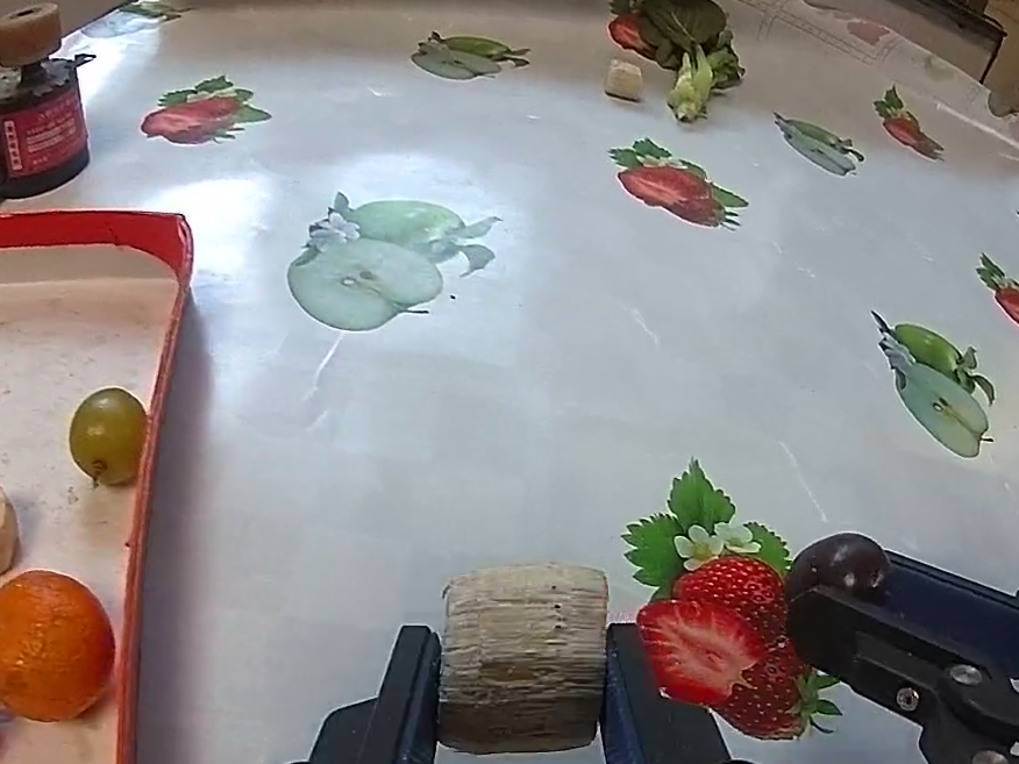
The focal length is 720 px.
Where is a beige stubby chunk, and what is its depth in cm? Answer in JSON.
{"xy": [522, 641], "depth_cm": 11.3}
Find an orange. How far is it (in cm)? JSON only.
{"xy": [43, 635], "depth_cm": 13.2}
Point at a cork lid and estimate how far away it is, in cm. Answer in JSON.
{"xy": [30, 31], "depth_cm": 22.5}
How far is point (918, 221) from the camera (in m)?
0.429
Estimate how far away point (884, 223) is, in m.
0.409
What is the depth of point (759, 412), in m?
0.267
